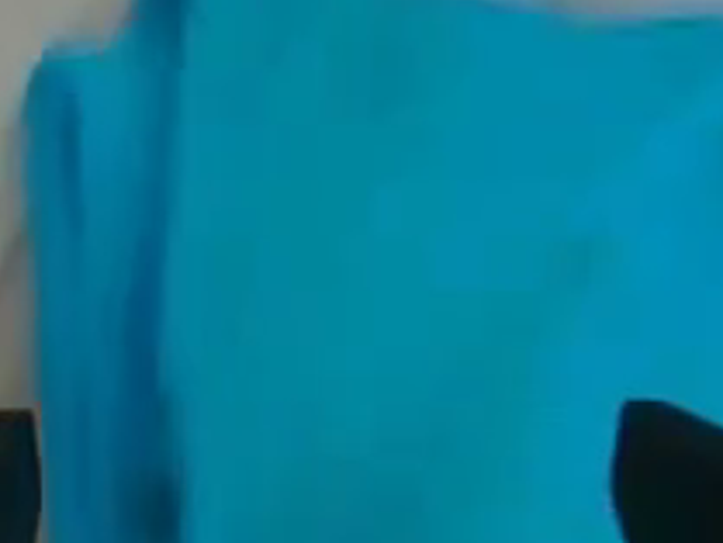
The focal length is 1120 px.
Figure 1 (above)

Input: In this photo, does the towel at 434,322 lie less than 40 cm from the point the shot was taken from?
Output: Yes
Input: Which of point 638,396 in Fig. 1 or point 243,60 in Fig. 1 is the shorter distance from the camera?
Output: The closer one is point 243,60 in Fig. 1.
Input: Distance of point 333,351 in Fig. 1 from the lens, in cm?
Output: Point 333,351 in Fig. 1 sits about 19.3 cm away.
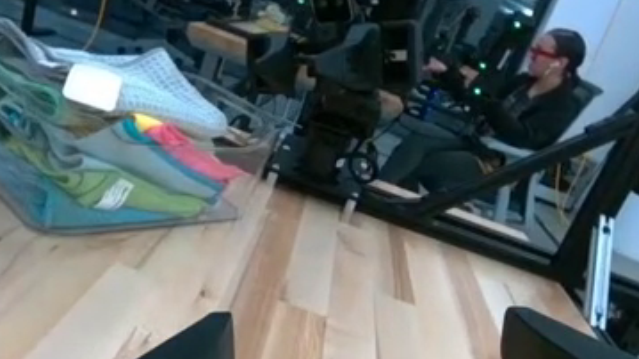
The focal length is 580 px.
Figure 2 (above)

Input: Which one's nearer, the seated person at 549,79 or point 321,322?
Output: The closer one is point 321,322.
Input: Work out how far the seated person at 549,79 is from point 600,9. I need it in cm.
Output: Close to 137.7 cm.
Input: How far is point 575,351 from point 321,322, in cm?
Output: About 40.0 cm, straight-line.
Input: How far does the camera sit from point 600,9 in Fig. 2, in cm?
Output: 384.1 cm, roughly.
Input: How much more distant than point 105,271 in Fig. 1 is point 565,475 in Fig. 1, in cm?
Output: Point 565,475 in Fig. 1 is 3.9 cm farther back.
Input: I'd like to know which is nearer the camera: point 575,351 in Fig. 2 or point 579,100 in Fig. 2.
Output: Point 575,351 in Fig. 2 sits closer.
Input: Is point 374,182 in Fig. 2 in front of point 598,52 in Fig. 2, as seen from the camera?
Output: Yes
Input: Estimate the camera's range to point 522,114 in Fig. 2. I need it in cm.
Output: The depth is 285.6 cm.
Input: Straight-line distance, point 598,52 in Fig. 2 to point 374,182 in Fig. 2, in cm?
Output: They're about 361.6 cm apart.
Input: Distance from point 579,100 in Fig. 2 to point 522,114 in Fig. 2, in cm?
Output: Somewhere around 27.9 cm.
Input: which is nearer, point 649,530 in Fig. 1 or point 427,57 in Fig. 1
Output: Point 649,530 in Fig. 1.
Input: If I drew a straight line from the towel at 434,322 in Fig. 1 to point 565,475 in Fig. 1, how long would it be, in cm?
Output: The distance is about 3.9 cm.
